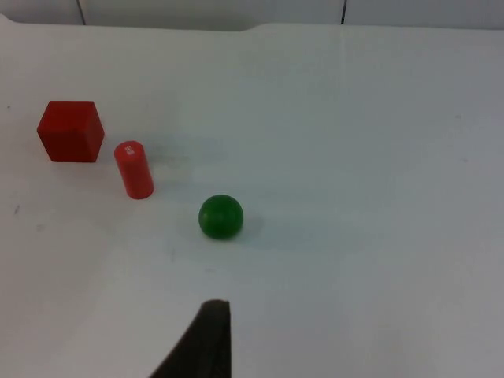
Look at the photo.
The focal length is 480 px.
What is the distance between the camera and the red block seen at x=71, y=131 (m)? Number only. 0.510
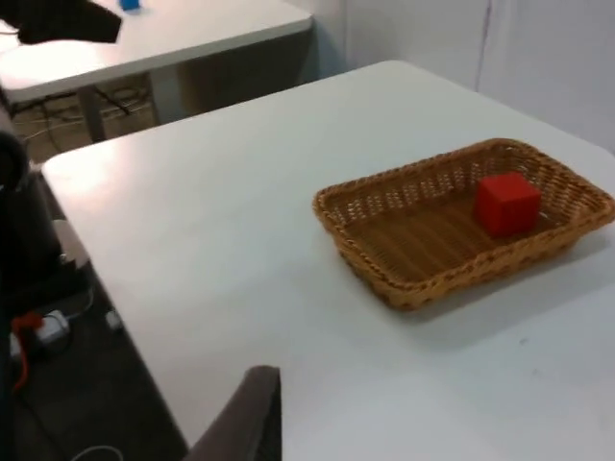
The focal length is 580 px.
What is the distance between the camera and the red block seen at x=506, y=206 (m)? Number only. 0.645
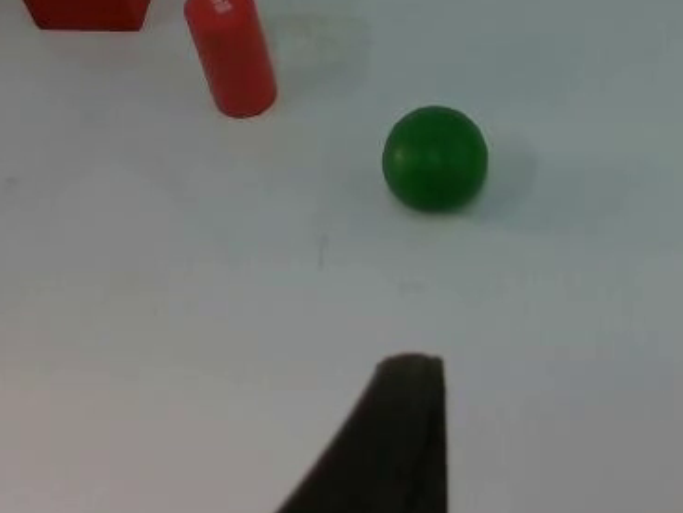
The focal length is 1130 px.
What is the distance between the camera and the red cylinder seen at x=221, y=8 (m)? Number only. 0.470
